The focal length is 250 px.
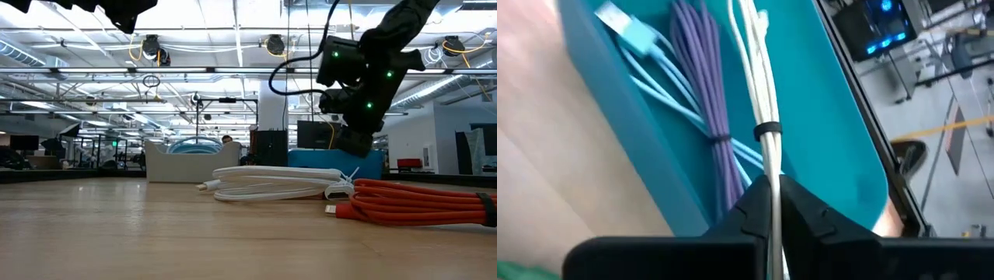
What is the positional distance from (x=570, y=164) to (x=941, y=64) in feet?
11.524

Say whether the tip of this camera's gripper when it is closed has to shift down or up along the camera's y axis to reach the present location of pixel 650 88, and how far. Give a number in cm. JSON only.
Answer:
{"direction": "up", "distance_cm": 5.0}

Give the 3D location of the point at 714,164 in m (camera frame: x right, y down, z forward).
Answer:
(-0.023, 0.016, 0.168)

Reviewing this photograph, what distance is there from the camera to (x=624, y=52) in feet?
0.492

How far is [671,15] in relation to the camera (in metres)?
0.170

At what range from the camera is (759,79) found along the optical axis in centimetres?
11.0

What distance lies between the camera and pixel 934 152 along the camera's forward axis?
2899 mm

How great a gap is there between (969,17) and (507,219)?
3156 mm

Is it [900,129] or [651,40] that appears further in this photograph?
[900,129]

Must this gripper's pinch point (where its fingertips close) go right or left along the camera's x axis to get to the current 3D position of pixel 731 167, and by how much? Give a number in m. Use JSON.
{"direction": "left", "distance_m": 0.022}

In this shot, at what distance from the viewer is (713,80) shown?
0.558ft

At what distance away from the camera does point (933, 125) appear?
3.074 metres

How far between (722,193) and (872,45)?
2.355 m

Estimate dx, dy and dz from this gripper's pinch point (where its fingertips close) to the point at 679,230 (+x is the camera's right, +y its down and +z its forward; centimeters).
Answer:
(-4.9, 3.2, 2.9)

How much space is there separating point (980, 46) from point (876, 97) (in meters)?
1.106

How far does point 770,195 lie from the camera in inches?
3.39

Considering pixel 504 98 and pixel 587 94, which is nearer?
pixel 504 98

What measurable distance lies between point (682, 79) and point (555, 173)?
0.088 meters

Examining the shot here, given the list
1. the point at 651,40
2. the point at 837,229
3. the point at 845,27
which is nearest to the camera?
the point at 837,229

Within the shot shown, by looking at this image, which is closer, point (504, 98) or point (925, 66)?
point (504, 98)

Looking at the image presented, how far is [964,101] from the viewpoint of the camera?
328.9 centimetres

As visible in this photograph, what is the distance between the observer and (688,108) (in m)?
0.168

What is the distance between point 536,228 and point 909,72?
3260 mm

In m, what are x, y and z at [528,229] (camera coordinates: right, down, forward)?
(-0.096, 0.039, 0.108)

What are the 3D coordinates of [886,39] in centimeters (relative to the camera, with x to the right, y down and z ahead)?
(112.4, -82.1, 202.1)

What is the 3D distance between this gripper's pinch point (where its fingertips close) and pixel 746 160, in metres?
0.083

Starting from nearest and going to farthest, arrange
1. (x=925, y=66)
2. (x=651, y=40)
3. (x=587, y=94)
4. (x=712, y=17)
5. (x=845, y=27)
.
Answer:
(x=587, y=94)
(x=651, y=40)
(x=712, y=17)
(x=845, y=27)
(x=925, y=66)
